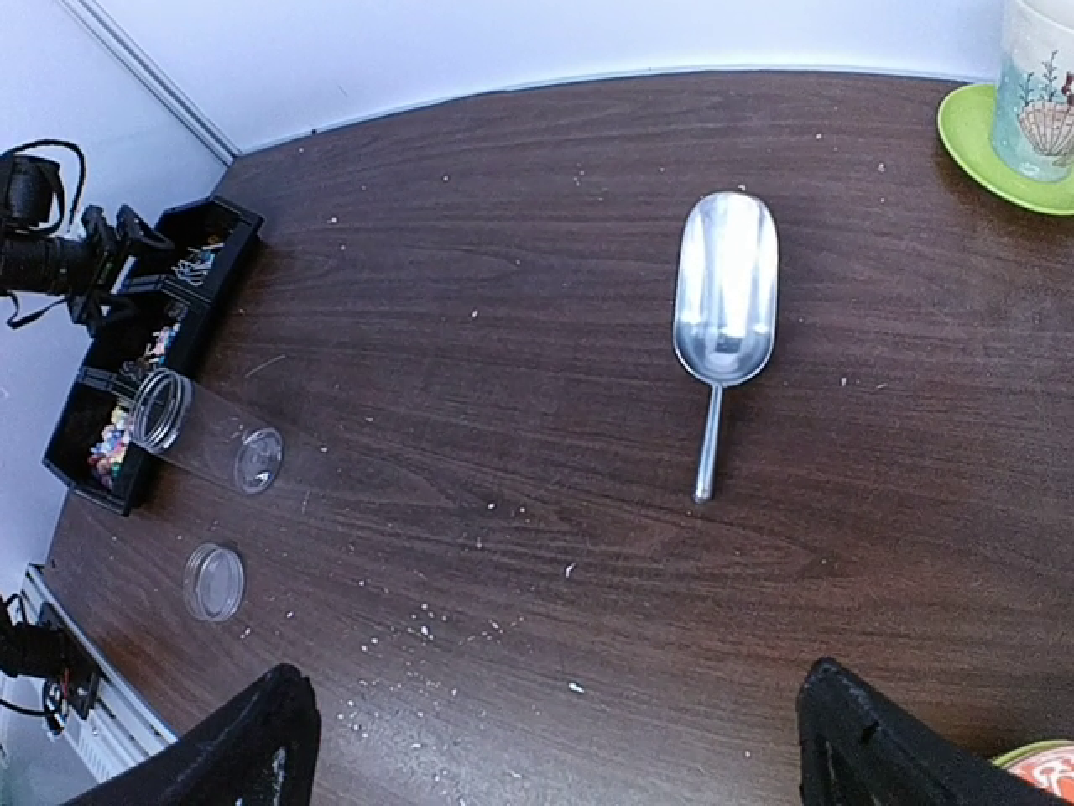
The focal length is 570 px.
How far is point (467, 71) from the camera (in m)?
0.564
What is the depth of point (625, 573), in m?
0.307
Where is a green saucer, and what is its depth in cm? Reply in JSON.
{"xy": [964, 118], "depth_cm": 32.9}
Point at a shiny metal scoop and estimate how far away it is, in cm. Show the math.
Location: (729, 259)
Endpoints: (675, 343), (771, 351)
Apparent span = sqrt((771 - 675)^2 + (351 - 343)^2) = 96 px
True span ≈ 5.4 cm
Depth = focal length * true span / apparent span = 570 * 5.4 / 96 = 32.1 cm
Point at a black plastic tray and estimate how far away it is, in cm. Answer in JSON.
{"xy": [106, 382], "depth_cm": 48.1}
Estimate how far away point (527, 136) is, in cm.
50.2
